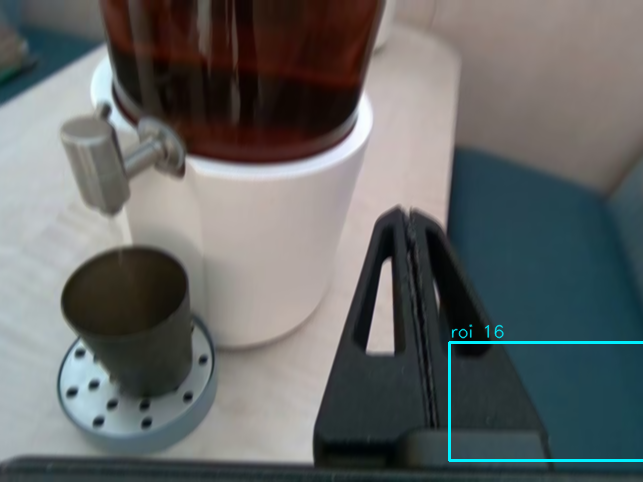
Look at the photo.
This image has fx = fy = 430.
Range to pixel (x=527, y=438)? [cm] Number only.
6.0
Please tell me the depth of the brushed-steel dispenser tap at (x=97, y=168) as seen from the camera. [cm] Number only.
24.9
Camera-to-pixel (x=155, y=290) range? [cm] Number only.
35.0
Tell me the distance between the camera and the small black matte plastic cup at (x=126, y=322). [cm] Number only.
35.2
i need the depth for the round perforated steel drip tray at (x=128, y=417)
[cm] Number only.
35.7
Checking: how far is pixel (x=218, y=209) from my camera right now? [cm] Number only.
31.1
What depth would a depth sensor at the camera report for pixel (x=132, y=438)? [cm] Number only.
35.1
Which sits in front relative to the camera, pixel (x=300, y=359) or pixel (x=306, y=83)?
pixel (x=306, y=83)
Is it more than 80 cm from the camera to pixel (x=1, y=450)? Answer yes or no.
No.
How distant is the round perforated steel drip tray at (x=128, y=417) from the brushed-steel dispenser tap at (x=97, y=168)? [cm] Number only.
21.2
